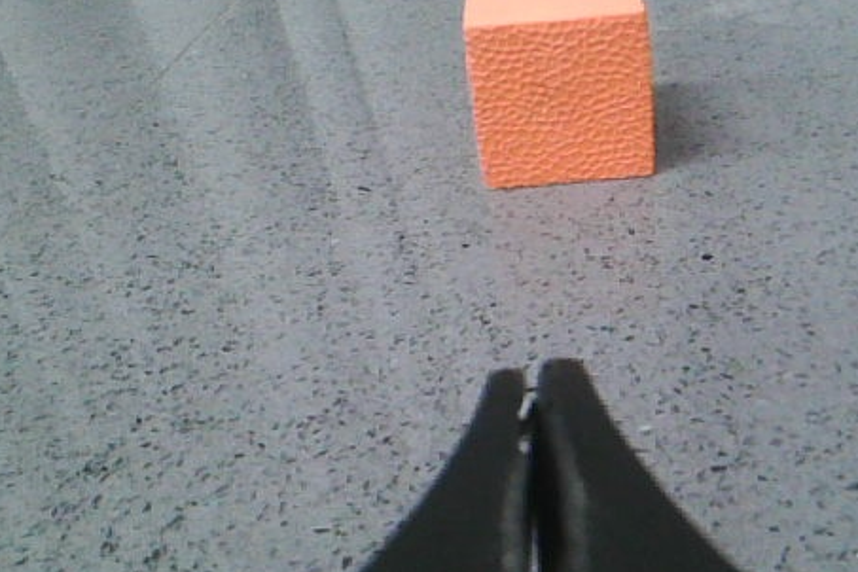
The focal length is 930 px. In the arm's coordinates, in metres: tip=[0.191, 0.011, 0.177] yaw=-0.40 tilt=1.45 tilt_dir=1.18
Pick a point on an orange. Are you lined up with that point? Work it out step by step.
Orange: at (557, 71)
Going straight down, the gripper lands: below the picture
Gap right in the picture ≈ 0.001 m
Gap up in the picture ≈ 0.194 m
Picture right, in the arm's axes = (cos(yaw), sin(yaw)) = (cos(-0.40), sin(-0.40)) = (0.921, -0.389)
Picture up, in the arm's axes = (-sin(yaw), cos(yaw)) = (0.389, 0.921)
Move = gap right × picture right + gap up × picture up = 0.001 × (0.921, -0.389) + 0.194 × (0.389, 0.921) = (0.076, 0.178) m
New position = tip + move = (0.191, 0.011) + (0.076, 0.178) = (0.267, 0.189) m
Distance to move = √(0.076² + 0.178²) = 0.194 m
Lined up (within 0.02 m)? 0.194 ≥ 0.02, so no
